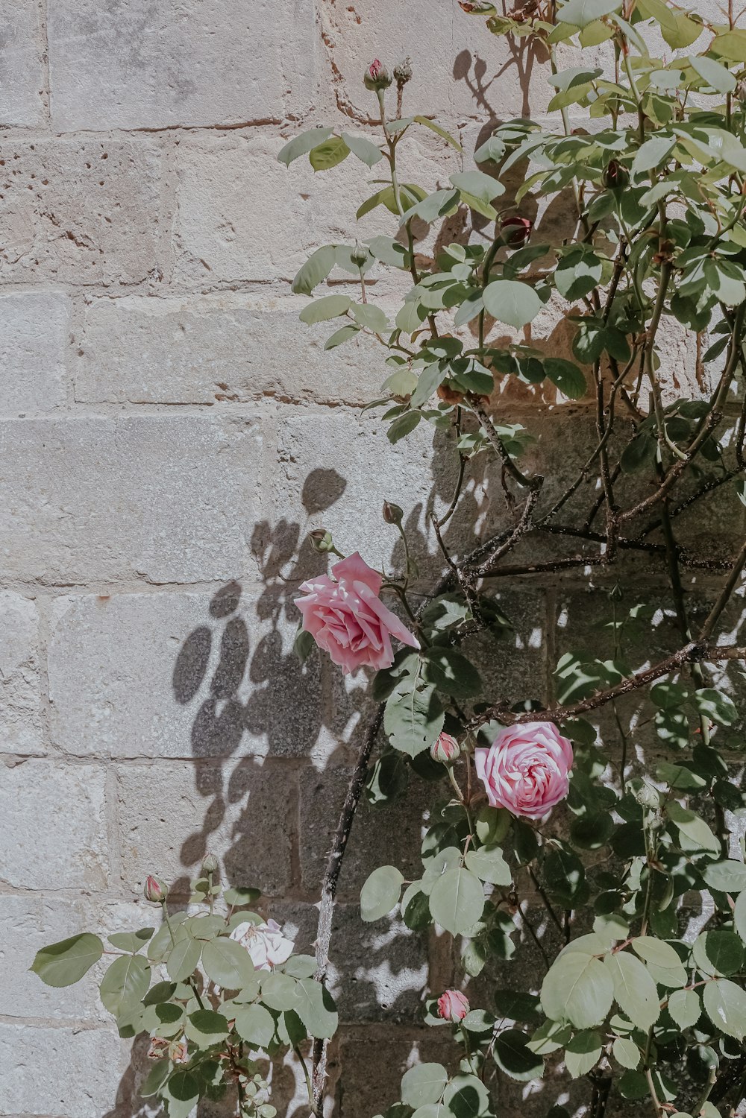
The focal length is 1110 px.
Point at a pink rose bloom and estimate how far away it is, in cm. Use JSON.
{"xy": [351, 616], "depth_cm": 85.6}
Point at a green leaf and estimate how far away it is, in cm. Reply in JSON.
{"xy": [414, 715], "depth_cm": 88.4}
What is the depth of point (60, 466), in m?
1.08
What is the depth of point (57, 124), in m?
1.10
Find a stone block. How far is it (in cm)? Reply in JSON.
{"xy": [217, 352], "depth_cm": 106.8}
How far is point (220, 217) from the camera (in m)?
1.08
